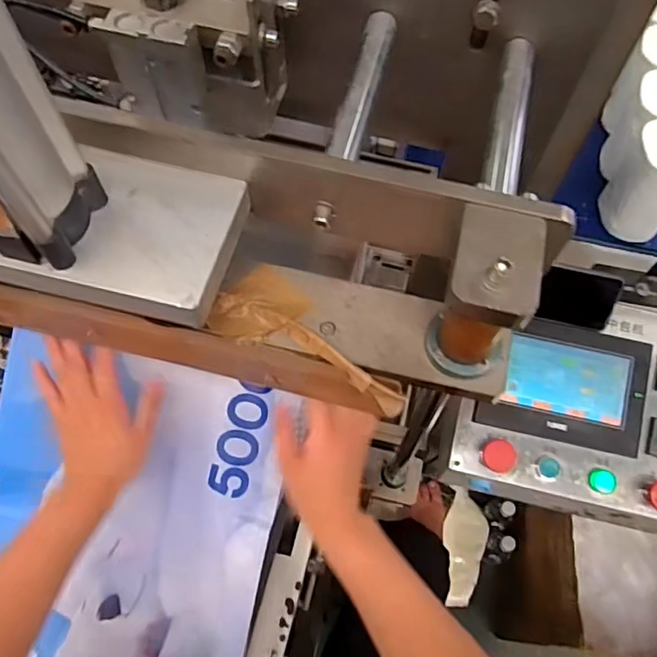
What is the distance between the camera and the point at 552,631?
1020 millimetres

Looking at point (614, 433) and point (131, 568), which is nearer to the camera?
point (131, 568)

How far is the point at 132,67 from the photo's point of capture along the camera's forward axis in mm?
449

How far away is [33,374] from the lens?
0.553m

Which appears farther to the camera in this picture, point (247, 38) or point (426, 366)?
point (247, 38)

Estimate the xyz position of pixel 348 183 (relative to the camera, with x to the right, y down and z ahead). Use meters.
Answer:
(0.015, -0.097, 0.390)

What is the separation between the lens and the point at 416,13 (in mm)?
469

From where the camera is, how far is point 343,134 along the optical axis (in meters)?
0.412

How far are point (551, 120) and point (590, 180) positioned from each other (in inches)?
14.68

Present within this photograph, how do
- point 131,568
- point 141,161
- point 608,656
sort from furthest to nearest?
point 608,656, point 131,568, point 141,161

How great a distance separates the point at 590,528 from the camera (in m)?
1.320

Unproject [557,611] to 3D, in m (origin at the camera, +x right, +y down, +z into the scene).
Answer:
(0.419, 0.516, 1.004)

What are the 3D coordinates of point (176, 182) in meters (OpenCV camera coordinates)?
(-0.098, -0.094, 0.382)

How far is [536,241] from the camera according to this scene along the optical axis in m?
0.336

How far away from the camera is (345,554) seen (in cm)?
46.4

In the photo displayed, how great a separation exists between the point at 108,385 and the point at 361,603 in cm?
29.4

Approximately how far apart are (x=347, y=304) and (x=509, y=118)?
0.598ft

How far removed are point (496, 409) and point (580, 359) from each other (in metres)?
0.124

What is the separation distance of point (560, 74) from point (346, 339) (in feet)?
0.956

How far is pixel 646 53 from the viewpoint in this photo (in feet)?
2.585

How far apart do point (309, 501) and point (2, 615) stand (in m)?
0.234

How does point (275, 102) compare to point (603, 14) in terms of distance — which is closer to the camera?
point (603, 14)

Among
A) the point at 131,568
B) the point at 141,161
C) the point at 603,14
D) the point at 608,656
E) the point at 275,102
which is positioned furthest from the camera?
the point at 608,656
